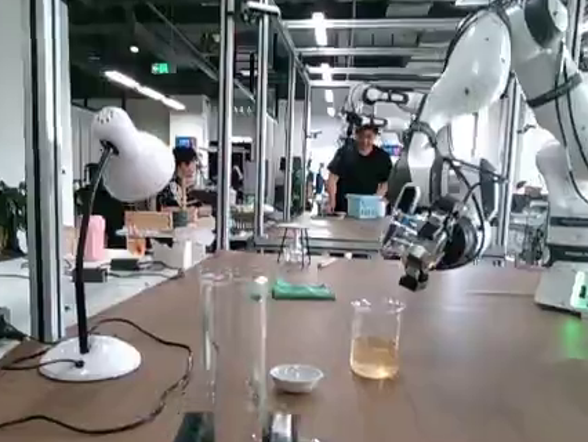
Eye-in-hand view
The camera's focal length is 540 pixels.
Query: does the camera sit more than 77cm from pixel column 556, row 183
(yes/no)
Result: Yes.
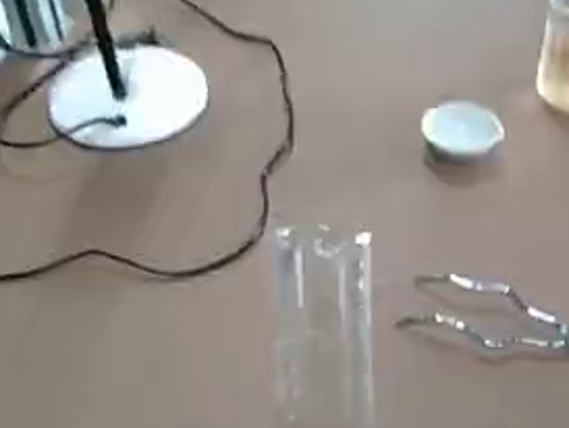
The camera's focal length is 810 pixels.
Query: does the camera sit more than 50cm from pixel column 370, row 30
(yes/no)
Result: Yes.
